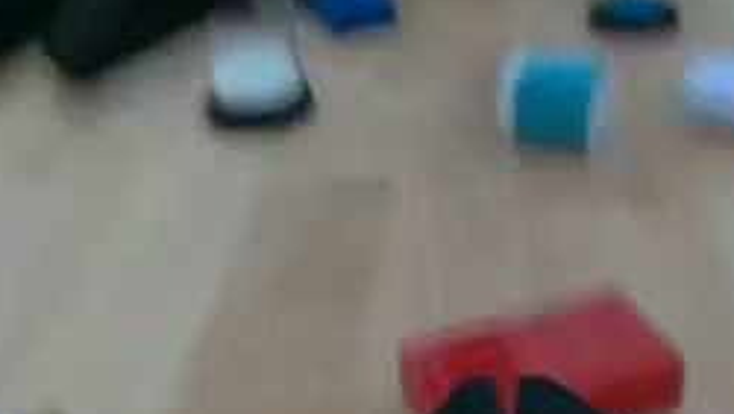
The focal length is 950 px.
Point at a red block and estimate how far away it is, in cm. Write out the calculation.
Location: (588, 345)
Edges: (400, 358), (676, 352)
Size in pixels = sqrt((676 - 400)^2 + (358 - 352)^2) = 276 px
True size ≈ 6.6 cm
Depth = focal length * true size / size in pixels = 950 * 6.6 / 276 = 22.7 cm
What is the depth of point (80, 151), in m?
0.375
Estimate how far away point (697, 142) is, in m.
0.352
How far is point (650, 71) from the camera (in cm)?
40.8
